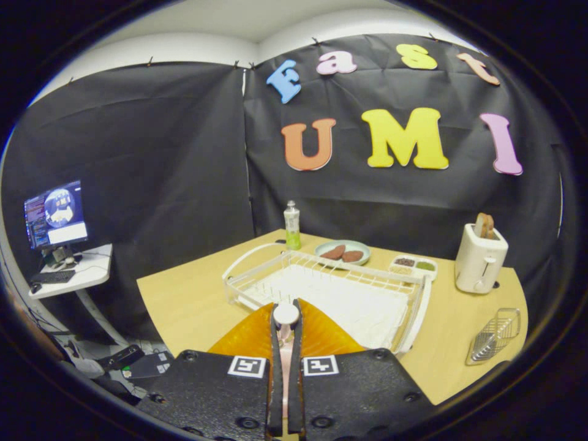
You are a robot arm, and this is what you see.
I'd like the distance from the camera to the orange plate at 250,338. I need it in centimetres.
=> 8.4 cm, roughly.
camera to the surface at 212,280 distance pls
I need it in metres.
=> The surface at 212,280 sits about 0.551 m away.
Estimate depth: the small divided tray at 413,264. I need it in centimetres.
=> Roughly 55.8 cm.
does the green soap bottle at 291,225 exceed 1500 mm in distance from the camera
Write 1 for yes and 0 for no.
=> 0
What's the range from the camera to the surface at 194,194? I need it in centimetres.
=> 86.3 cm or so.
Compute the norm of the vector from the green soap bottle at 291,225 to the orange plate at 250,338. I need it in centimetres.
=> Close to 64.5 cm.
